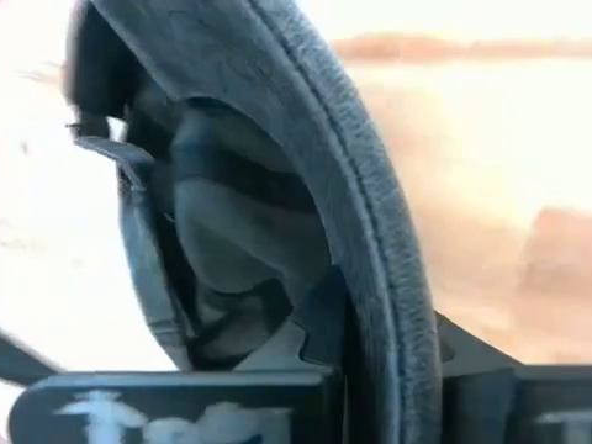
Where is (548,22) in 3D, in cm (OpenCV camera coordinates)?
(8.1, -6.4, 12.3)

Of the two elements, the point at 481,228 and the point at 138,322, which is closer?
the point at 481,228

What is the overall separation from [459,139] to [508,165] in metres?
0.019

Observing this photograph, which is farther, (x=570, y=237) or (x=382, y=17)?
(x=382, y=17)

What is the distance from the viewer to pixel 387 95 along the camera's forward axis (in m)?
0.155

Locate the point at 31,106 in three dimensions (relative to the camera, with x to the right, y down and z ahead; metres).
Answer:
(-0.210, -0.092, 0.331)

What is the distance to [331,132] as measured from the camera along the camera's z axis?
0.198 feet

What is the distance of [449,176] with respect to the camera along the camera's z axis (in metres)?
0.141

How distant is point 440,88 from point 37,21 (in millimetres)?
334

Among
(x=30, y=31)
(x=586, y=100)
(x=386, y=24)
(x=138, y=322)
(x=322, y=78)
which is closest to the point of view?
(x=322, y=78)

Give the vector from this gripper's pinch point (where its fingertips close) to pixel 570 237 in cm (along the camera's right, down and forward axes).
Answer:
(6.8, -1.4, 1.1)

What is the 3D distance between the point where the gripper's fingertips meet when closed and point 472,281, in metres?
0.052

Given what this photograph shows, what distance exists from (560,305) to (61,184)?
1.033ft

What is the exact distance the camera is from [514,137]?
12.9 centimetres

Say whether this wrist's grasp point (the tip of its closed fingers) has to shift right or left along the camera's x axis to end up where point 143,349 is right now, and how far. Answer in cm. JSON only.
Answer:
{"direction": "left", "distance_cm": 10.6}

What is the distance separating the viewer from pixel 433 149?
5.68 inches

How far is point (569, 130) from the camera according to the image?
0.393 feet

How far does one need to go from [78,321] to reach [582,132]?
0.304 m

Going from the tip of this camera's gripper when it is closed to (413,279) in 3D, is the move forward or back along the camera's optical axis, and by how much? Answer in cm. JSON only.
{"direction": "back", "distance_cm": 4.9}

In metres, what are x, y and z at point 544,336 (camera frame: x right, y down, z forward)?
(0.079, 0.037, 0.123)

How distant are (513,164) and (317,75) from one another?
0.320 feet

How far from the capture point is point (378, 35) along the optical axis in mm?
158

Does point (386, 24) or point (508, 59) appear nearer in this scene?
point (508, 59)

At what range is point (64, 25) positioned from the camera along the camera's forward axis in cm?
30.5

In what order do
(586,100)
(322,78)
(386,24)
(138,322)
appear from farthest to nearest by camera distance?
(138,322) > (386,24) > (586,100) > (322,78)

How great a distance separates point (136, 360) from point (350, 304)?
0.205m

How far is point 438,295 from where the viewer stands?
0.467ft
